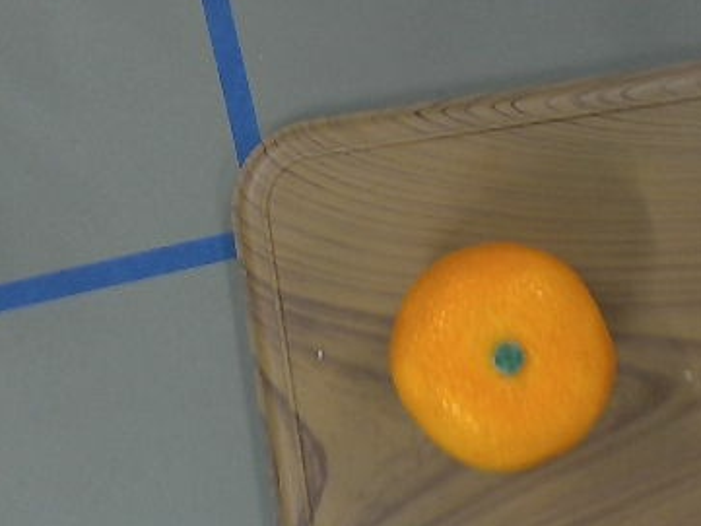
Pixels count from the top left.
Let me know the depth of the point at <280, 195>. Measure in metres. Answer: Around 0.328 m.
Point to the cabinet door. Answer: The camera can't see the cabinet door from here.
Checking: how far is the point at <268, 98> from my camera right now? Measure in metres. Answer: Close to 0.338 m.
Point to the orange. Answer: <503, 354>
